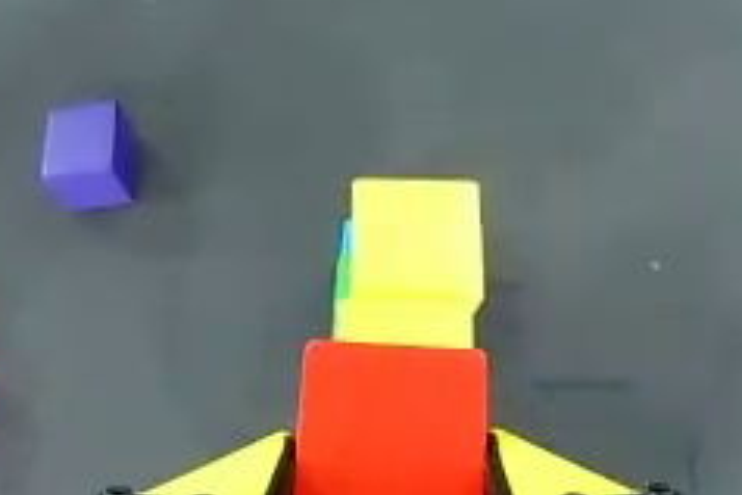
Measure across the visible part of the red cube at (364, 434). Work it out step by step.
Actual span ≈ 3.1 cm
Endpoints: (294, 434), (487, 434)
Span in pixels = 487 − 294 = 193 px
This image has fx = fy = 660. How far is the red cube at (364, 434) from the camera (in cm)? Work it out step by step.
Distance from the camera = focal length × actual span ÷ span in pixels = 660 × 3.1 ÷ 193 = 10.6 cm
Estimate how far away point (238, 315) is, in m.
0.230
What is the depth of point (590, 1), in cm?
30.5
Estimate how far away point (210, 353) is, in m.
0.224
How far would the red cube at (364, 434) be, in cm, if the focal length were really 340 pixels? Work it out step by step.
Distance from the camera = focal length × actual span ÷ span in pixels = 340 × 3.1 ÷ 193 = 5.5 cm
